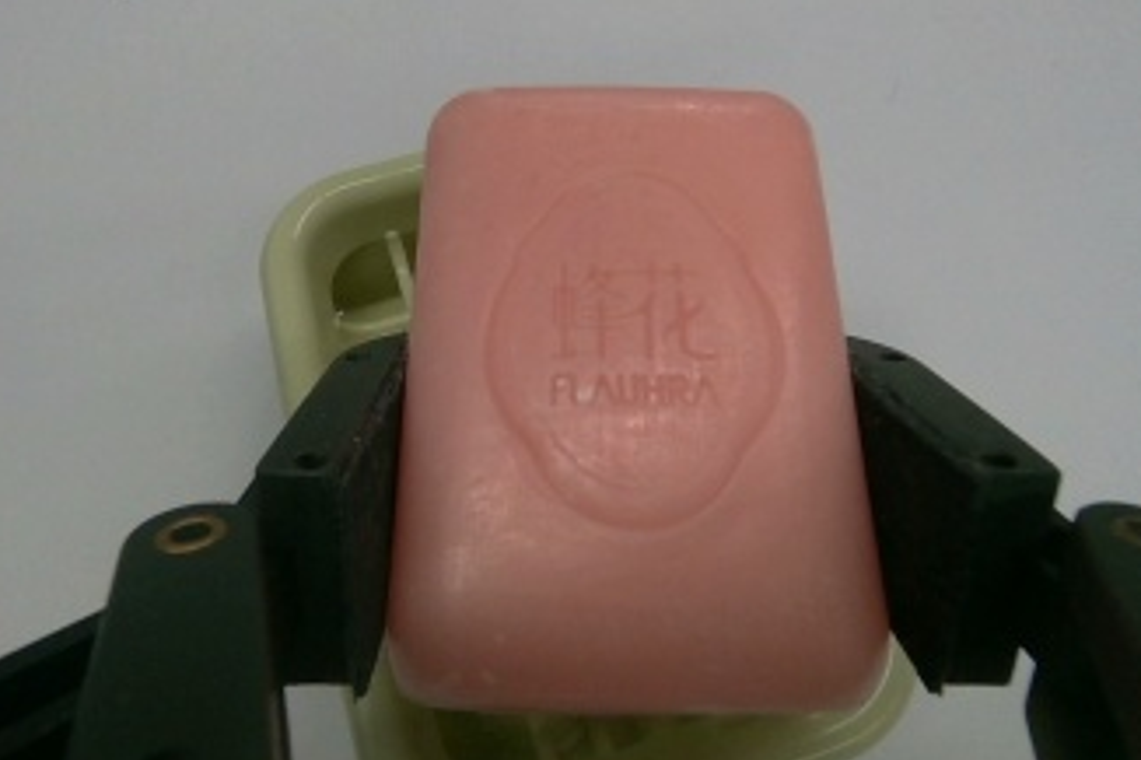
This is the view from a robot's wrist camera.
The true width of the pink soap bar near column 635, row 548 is 4.6 centimetres.
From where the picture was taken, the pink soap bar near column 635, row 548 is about 7.1 centimetres away.
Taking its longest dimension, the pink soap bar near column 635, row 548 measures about 6.5 centimetres.
